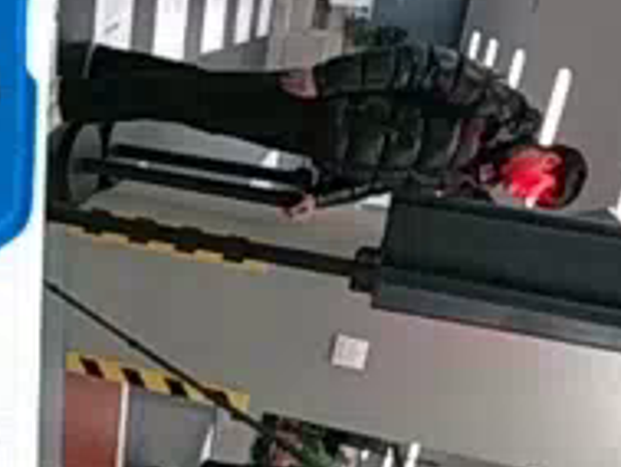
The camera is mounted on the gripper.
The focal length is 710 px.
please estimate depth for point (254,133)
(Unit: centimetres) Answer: 246.9 centimetres.
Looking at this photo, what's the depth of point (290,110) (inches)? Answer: 94.4 inches.
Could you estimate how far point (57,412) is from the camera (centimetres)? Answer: 292.6 centimetres.
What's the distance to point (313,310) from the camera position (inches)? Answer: 108.3 inches.
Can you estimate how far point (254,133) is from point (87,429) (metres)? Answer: 1.827 metres.
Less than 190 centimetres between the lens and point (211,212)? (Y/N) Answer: N.
